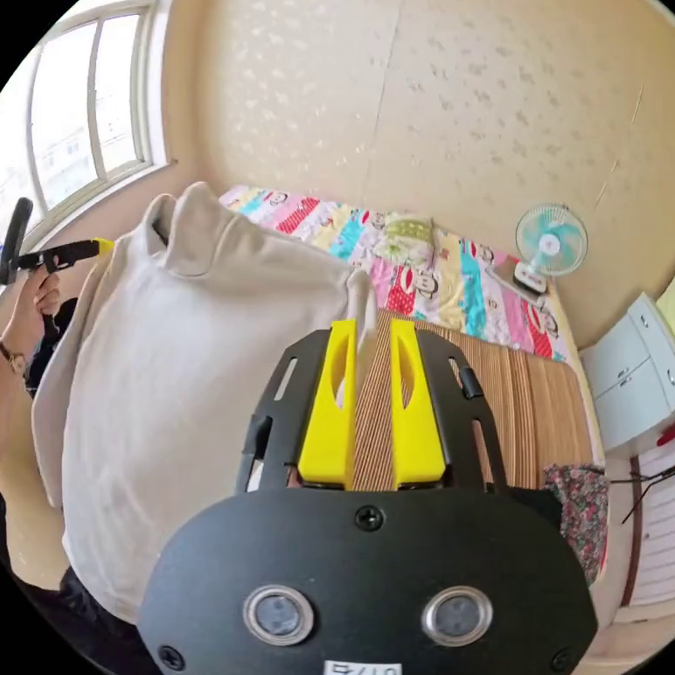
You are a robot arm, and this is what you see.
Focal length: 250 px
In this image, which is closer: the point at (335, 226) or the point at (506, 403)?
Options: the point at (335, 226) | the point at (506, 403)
the point at (506, 403)

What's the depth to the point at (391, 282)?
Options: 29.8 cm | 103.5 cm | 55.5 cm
103.5 cm

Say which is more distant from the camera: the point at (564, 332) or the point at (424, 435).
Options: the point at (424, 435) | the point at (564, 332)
the point at (564, 332)

